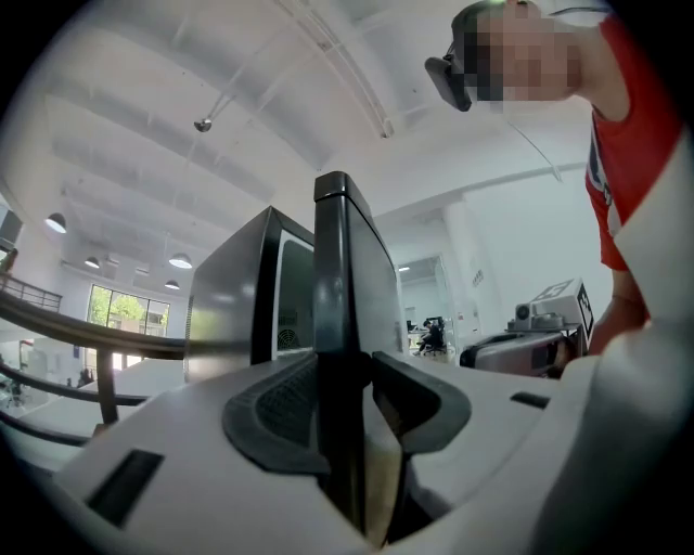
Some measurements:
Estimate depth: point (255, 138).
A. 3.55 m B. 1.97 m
B. 1.97 m
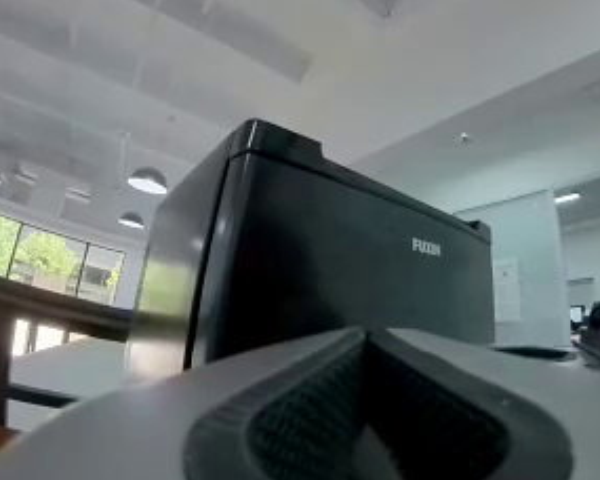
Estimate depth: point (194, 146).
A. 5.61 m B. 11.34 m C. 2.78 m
A. 5.61 m
